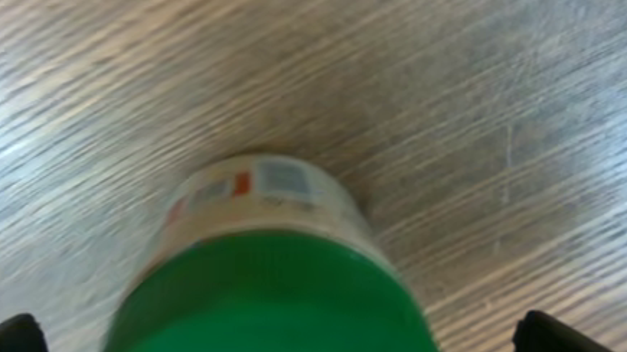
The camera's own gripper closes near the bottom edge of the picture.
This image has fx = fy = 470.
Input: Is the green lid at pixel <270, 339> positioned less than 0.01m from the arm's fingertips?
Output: No.
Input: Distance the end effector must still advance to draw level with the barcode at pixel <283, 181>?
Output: Roughly 0.037m.
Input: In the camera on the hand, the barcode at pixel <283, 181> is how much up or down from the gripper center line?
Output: Up by 0.018m.
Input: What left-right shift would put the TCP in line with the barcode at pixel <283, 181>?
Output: Right by 0.001m.
